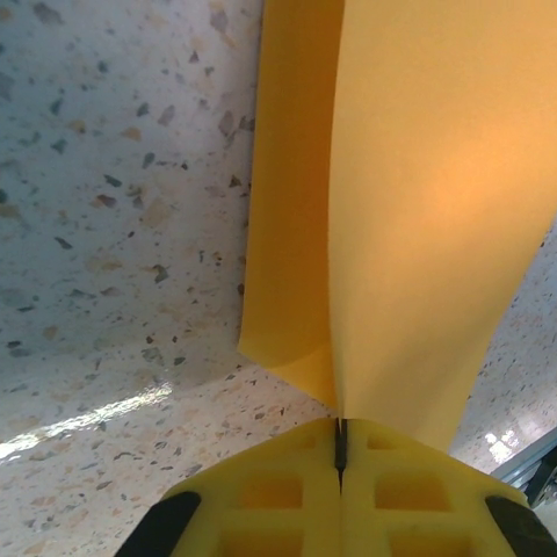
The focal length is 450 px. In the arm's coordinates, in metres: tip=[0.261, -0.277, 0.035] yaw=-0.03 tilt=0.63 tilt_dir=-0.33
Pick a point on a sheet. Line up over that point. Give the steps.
Sheet: pixel (450, 209)
Spot straight below the gripper: (289, 376)
Gap right in the picture ≈ 0.047 m
Gap up in the picture ≈ 0.030 m
Picture right, in the arm's axes = (cos(yaw), sin(yaw)) = (cos(-0.03), sin(-0.03)) = (1.000, -0.030)
Picture up, in the arm's axes = (-sin(yaw), cos(yaw)) = (0.030, 1.000)
Move = gap right × picture right + gap up × picture up = 0.047 × (1.000, -0.030) + 0.030 × (0.030, 1.000) = (0.048, 0.029) m
Target = tip + move = (0.261, -0.277) + (0.048, 0.029) = (0.309, -0.248) m
Length of the move = √(0.048² + 0.029²) = 0.056 m
Lined up to begin with (within 0.02 m)? 0.056 ≥ 0.02, so no
